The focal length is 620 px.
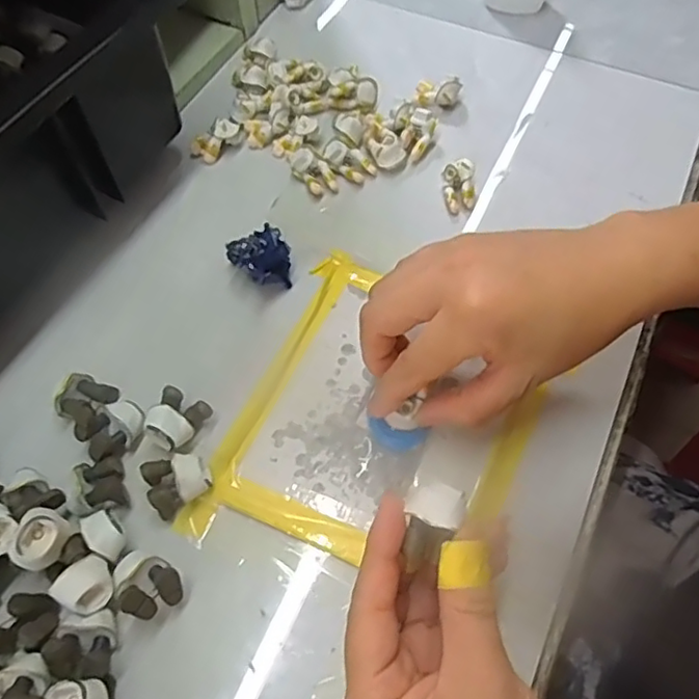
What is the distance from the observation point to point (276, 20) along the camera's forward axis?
1.551 feet

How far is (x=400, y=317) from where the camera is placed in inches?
10.51

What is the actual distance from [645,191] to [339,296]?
20.2 centimetres

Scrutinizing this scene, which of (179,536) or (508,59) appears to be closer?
(179,536)

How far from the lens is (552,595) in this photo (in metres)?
0.274

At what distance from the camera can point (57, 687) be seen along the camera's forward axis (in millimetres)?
233

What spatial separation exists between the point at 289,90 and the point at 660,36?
271 mm

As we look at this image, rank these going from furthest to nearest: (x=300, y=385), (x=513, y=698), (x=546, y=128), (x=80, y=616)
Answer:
(x=546, y=128) → (x=300, y=385) → (x=80, y=616) → (x=513, y=698)

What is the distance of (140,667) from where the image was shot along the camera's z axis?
0.845 ft

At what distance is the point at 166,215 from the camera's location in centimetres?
38.0

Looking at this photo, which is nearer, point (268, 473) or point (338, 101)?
point (268, 473)

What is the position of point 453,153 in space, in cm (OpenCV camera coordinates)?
(6.6, -12.5, 40.4)

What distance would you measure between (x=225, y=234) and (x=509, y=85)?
22.4cm

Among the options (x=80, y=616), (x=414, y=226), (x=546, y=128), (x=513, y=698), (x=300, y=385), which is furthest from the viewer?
(x=546, y=128)

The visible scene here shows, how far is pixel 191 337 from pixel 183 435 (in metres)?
0.065

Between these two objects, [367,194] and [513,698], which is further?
[367,194]

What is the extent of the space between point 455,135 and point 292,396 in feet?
0.696

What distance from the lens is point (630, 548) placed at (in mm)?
382

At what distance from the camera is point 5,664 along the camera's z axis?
0.242 m

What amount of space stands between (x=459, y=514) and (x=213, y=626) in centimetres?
12.3

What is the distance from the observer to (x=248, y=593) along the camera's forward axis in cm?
27.2

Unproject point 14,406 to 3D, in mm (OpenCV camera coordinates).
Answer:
(-172, 29, 321)

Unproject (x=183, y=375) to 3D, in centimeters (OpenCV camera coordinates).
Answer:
(-8.5, 1.4, 32.2)
